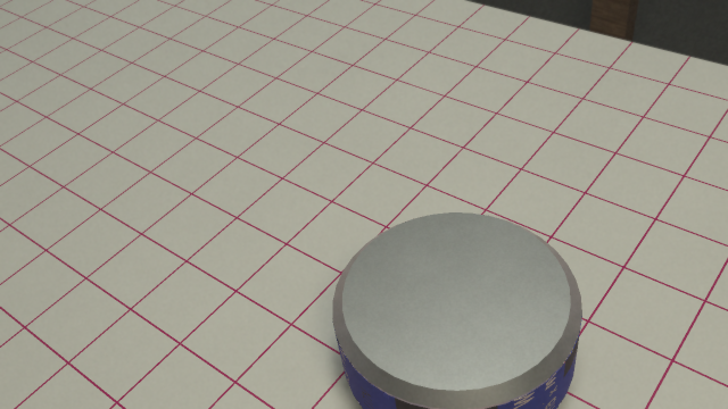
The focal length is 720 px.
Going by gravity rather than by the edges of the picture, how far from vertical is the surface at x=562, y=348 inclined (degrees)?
45
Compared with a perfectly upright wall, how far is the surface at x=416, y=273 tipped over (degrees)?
90
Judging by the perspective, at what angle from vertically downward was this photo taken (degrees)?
47
